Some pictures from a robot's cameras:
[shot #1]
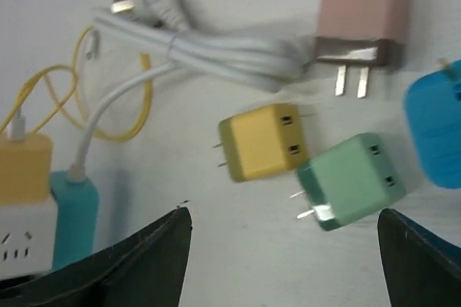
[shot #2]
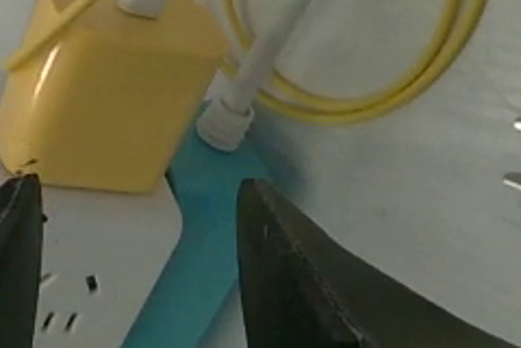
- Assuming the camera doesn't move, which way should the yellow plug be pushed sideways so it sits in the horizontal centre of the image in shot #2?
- right
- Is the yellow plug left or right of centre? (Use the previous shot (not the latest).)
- left
